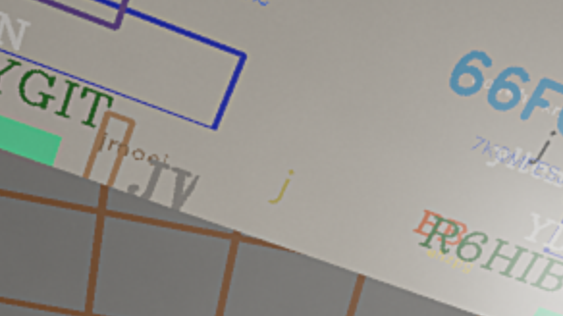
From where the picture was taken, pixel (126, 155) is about 216 millimeters away.
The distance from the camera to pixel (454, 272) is 226 millimeters.
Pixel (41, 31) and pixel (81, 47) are 8 millimeters apart.
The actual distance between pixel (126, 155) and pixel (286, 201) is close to 34 millimeters.
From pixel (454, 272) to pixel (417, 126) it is 38 millimeters.
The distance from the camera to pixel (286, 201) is 219 millimeters.
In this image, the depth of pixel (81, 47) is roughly 204 millimeters.
